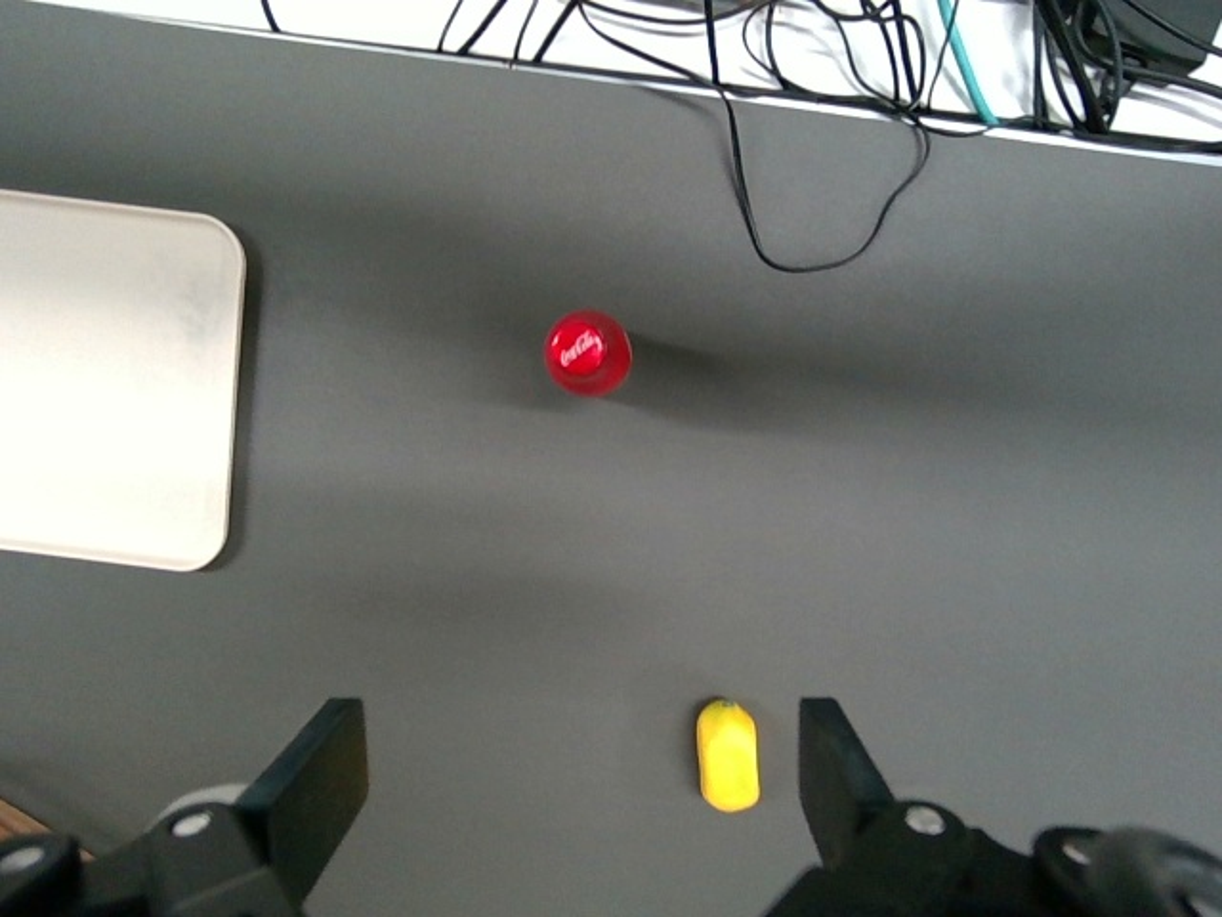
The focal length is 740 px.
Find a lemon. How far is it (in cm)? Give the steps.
Position in the image: (726, 755)
Endpoints: (725, 699), (730, 812)
Apparent size = sqrt((730 - 725)^2 + (812 - 699)^2) = 113 px
Real size: about 8.1 cm
Depth = focal length * real size / apparent size = 740 * 8.1 / 113 = 53.0 cm
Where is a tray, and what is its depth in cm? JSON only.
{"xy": [105, 409], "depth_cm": 55.3}
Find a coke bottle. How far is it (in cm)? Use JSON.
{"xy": [590, 354], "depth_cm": 36.3}
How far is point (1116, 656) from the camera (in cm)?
56.1
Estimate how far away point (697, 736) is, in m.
0.554
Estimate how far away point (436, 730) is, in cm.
57.3
